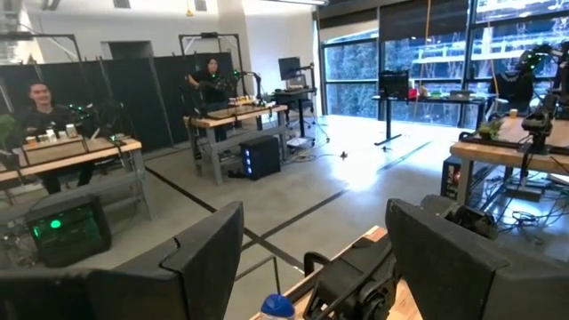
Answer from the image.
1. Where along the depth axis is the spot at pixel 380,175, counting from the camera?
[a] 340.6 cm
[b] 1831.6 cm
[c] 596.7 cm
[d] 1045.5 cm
a
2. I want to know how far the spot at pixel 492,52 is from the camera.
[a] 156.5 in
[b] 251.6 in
a
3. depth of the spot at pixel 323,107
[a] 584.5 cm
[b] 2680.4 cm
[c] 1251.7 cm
a
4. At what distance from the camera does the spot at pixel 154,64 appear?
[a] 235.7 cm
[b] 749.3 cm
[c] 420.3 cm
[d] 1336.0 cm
c
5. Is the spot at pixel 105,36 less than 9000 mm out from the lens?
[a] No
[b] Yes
b
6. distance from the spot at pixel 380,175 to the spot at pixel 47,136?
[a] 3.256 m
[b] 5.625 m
a
